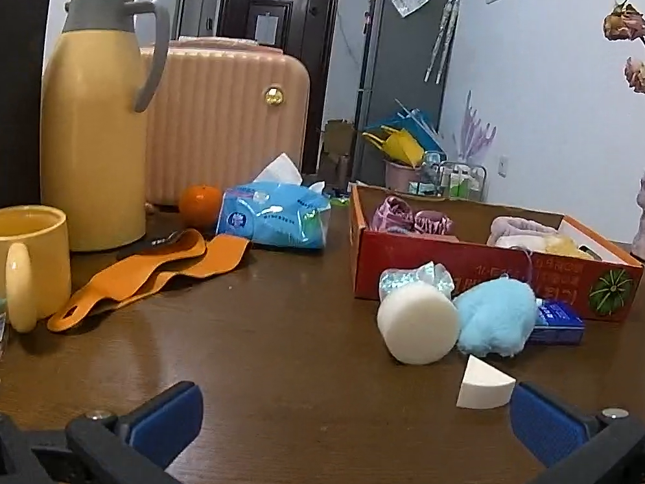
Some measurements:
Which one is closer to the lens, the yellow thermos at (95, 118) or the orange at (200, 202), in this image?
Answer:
the yellow thermos
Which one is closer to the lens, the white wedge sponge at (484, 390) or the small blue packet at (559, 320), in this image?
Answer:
the white wedge sponge
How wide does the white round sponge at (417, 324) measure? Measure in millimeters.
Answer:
~59mm
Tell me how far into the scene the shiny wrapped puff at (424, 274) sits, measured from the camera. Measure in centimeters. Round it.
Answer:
~40cm
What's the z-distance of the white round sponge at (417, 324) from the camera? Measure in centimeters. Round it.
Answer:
~35cm
